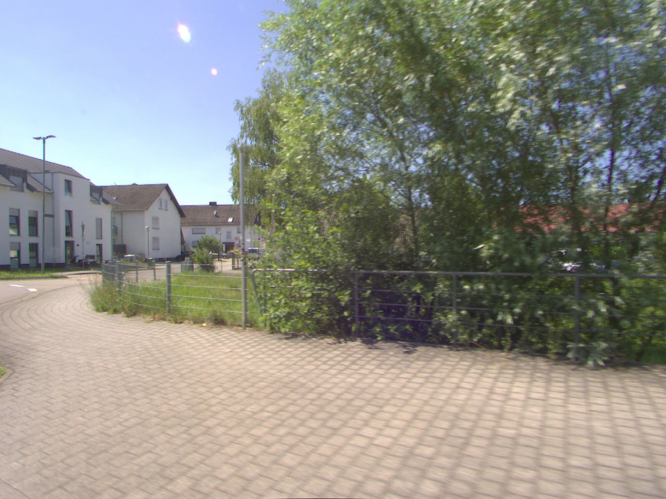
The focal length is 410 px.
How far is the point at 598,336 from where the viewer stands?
5.19 meters

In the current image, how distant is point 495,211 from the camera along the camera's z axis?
5966 mm

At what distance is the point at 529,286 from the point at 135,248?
56618mm

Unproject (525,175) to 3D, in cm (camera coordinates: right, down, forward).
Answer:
(255, -94, 554)

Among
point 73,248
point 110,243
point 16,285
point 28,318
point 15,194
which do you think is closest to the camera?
point 28,318

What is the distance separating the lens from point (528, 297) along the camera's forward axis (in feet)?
17.4

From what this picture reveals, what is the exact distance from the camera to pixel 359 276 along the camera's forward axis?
656cm

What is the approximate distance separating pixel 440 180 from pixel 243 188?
2182cm

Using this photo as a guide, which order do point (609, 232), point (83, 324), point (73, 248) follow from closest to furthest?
point (609, 232), point (83, 324), point (73, 248)

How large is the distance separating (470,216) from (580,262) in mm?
2068

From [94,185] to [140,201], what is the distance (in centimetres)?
1141

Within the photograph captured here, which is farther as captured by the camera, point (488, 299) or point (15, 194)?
point (15, 194)

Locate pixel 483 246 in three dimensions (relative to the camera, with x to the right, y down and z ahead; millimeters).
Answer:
(2182, -36, 6012)

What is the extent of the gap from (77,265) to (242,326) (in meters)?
37.7

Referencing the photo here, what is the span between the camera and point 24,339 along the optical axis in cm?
641

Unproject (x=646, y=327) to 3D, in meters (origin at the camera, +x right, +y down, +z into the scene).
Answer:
(3.71, 0.90, 4.96)

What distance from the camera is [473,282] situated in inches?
260

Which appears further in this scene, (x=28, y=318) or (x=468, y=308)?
(x=28, y=318)

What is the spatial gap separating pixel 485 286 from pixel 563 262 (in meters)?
1.19

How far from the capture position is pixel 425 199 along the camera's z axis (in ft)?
21.9

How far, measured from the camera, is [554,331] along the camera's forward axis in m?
5.19

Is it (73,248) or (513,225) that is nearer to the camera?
(513,225)

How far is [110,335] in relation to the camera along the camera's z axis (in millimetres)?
6611
